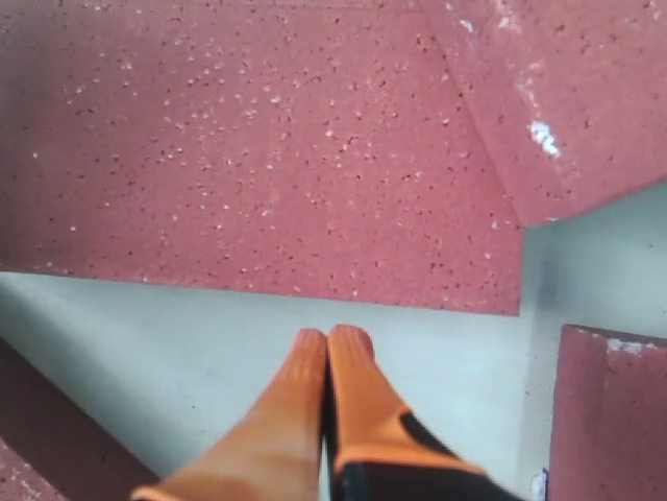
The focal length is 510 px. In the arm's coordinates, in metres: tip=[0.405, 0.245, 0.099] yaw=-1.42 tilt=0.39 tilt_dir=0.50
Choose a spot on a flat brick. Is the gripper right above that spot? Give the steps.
Flat brick: at (262, 157)
Where the gripper would land: (360, 301)
Error right in the picture ≈ -0.036 m
Error up in the picture ≈ 0.059 m
Picture right, in the arm's axes = (cos(yaw), sin(yaw)) = (cos(-1.42), sin(-1.42)) = (0.150, -0.989)
Picture up, in the arm's axes = (-sin(yaw), cos(yaw)) = (0.989, 0.150)
Move = error right × picture right + error up × picture up = -0.036 × (0.150, -0.989) + 0.059 × (0.989, 0.150) = (0.053, 0.044) m
Target = tip + move = (0.405, 0.245) + (0.053, 0.044) = (0.458, 0.289) m
Length of the move = √(0.053² + 0.044²) = 0.069 m
Lined up (within 0.02 m)? 0.069 ≥ 0.02, so no
